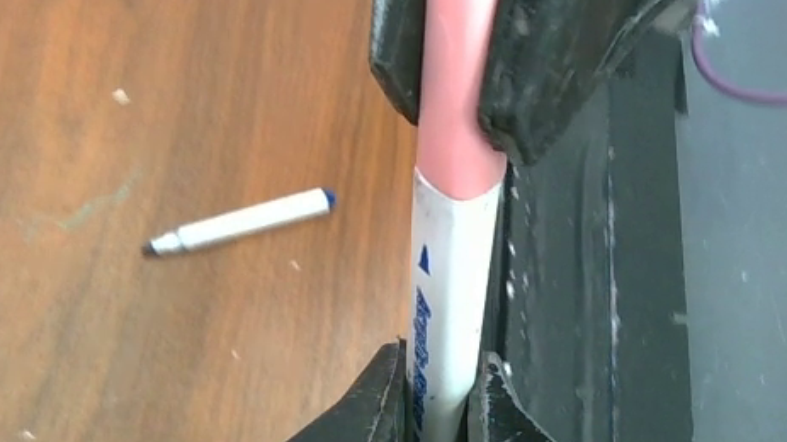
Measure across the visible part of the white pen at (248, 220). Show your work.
Real size ≈ 8.7 cm
Endpoints: (143, 250), (334, 197)
Size in the image = √((334 - 143)² + (250 - 197)²) = 198 px
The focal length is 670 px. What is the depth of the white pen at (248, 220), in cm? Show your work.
Depth = focal length × real size / size in the image = 670 × 8.7 / 198 = 29.4 cm
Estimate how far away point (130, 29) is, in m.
0.315
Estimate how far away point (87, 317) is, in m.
0.265
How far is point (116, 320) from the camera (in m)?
0.269
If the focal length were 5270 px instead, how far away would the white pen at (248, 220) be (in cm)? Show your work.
Depth = focal length × real size / size in the image = 5270 × 8.7 / 198 = 231.6 cm
